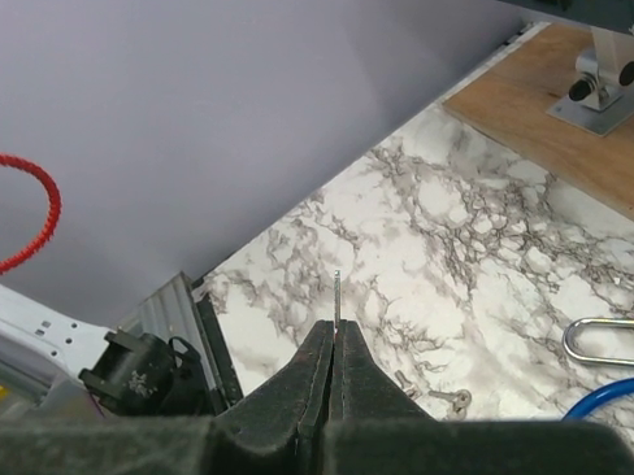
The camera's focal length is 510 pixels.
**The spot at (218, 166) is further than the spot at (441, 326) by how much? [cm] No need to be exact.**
28 cm

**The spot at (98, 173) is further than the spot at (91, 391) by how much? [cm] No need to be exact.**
21 cm

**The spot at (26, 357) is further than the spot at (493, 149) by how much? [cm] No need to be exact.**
13 cm

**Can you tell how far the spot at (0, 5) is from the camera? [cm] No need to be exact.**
64 cm

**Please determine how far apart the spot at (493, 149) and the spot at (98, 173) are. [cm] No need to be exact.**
56 cm

